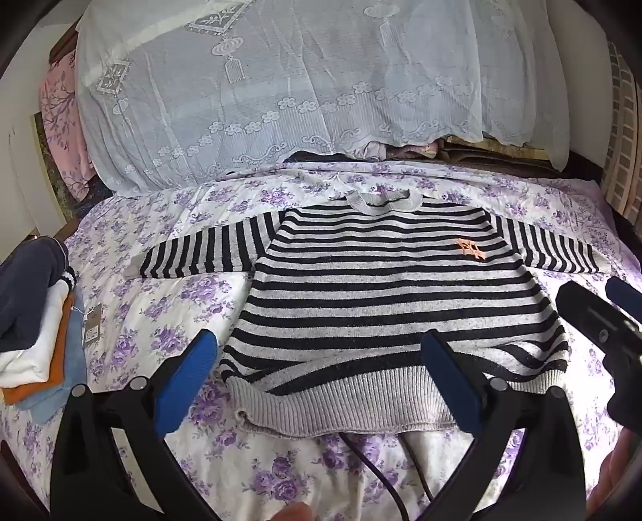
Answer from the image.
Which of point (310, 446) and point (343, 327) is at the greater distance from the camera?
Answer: point (343, 327)
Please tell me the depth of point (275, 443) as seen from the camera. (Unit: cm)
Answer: 17.6 centimeters
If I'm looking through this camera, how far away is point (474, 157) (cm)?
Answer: 58.4 centimeters
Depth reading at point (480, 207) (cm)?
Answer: 43.5 centimeters
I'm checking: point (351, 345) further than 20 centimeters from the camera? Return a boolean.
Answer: true
